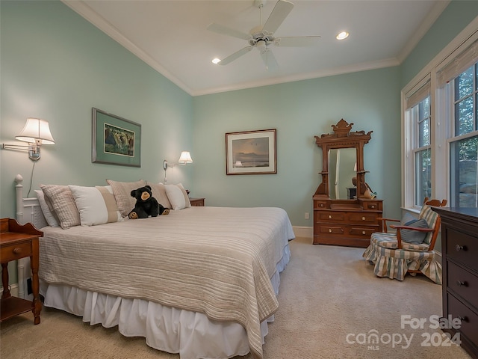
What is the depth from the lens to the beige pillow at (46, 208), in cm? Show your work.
Edges: (36, 189), (54, 227)
True size across the view ≈ 38.0 cm
Size in pixels = sqrt((54 - 36)^2 + (227 - 189)^2) = 42 px
Focal length ≈ 210 px
Distance from the camera = focal length * true size / size in pixels = 210 * 38.0 / 42 = 190.0 cm
